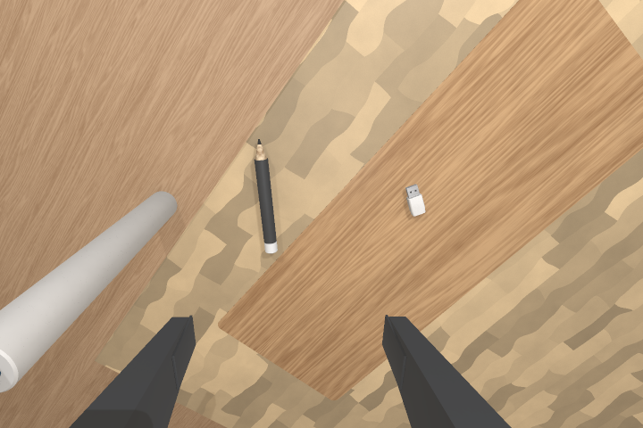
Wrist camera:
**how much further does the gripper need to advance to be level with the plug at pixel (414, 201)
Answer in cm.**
It's 22.8cm.

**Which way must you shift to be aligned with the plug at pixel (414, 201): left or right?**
Confirmed: right.

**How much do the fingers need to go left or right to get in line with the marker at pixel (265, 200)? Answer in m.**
Looks like 0.024m to the left.

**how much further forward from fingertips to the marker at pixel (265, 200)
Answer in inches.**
Around 8.7in to go.

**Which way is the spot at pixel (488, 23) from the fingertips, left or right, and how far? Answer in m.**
I'd say 0.187m to the right.

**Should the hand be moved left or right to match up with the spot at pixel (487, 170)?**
Easy: right.

